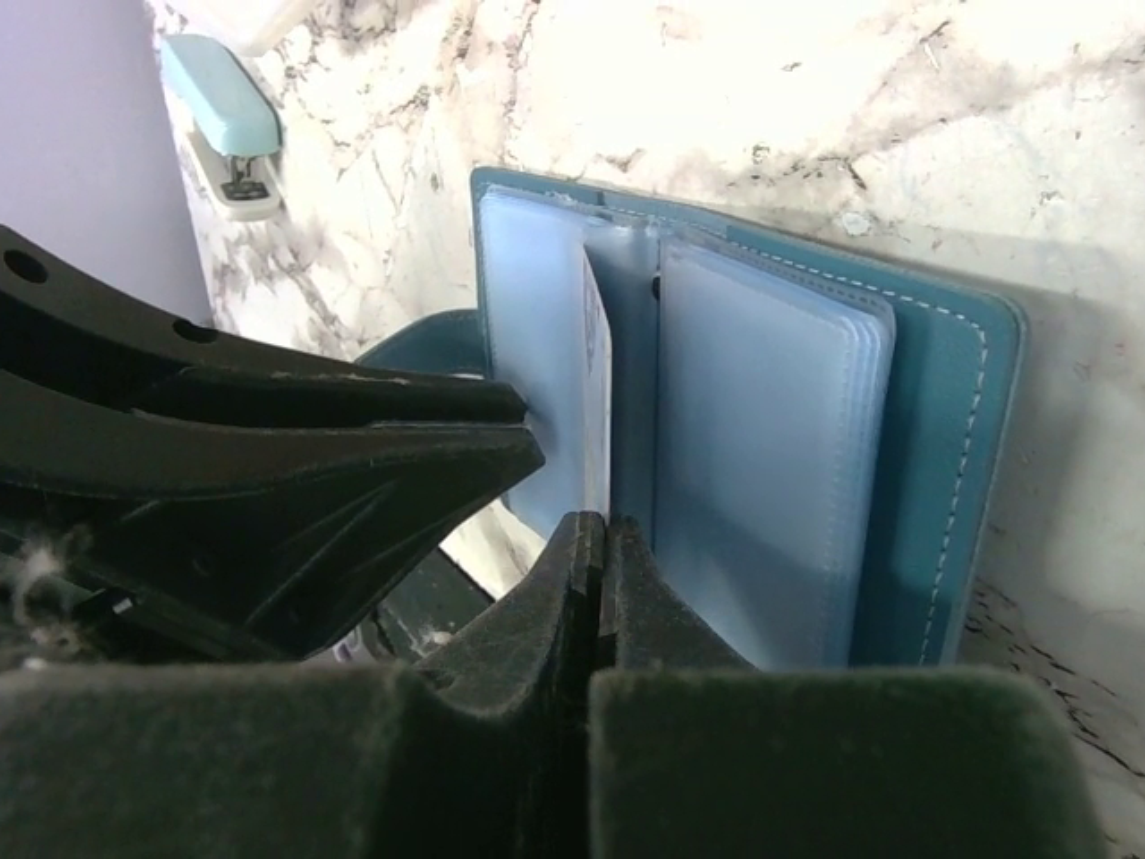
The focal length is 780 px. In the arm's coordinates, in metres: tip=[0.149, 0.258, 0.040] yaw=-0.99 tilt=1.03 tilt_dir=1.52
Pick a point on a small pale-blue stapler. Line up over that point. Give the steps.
Small pale-blue stapler: at (233, 135)
Spot straight below the gripper: (667, 512)
Offset right in the picture ≈ -0.288 m
Offset up in the picture ≈ 0.080 m
Picture right, in the arm's axes = (cos(yaw), sin(yaw)) = (cos(-0.99), sin(-0.99)) = (0.549, -0.836)
Picture up, in the arm's axes = (-sin(yaw), cos(yaw)) = (0.836, 0.549)
Move = offset right × picture right + offset up × picture up = -0.288 × (0.549, -0.836) + 0.080 × (0.836, 0.549) = (-0.091, 0.285) m
New position = tip + move = (0.149, 0.258) + (-0.091, 0.285) = (0.058, 0.543) m
Length of the move = √((-0.091)² + 0.285²) = 0.299 m
Already lined up (within 0.02 m)? 0.299 ≥ 0.02, so no
